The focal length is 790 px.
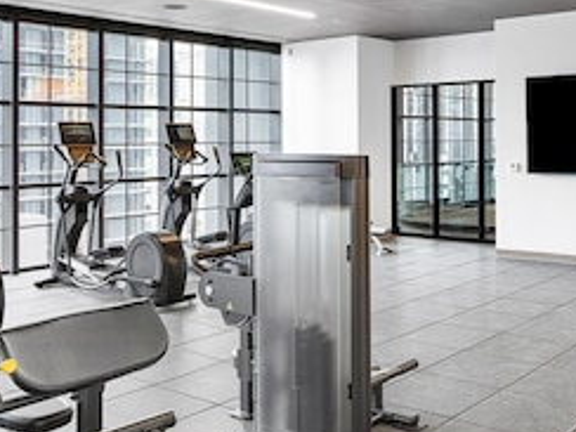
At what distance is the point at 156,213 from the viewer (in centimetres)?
1042

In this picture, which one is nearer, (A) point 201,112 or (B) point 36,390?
(B) point 36,390

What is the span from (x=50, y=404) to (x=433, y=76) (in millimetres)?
8065

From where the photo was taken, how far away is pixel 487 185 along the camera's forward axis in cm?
1111

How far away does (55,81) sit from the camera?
944 centimetres

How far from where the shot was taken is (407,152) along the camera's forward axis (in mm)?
11598

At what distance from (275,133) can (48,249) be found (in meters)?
4.01

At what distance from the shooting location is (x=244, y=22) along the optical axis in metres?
9.82

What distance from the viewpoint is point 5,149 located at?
9.00m

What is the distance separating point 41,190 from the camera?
9.29 metres

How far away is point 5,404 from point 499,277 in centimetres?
629

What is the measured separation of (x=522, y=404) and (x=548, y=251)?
518cm

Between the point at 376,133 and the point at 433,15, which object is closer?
the point at 433,15

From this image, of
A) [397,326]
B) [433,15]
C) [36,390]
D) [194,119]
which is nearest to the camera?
[36,390]

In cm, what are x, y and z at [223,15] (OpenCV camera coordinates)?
(-74, -237, 924)

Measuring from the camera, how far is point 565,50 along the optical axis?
28.9 ft

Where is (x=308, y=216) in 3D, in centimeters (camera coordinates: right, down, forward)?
(10, -1, 365)

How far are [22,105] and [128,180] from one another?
158cm

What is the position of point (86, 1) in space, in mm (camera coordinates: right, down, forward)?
(-2103, -2285, 8432)

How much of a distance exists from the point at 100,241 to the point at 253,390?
550 centimetres

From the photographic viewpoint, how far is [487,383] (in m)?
4.69

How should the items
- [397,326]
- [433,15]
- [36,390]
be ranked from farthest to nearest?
[433,15]
[397,326]
[36,390]
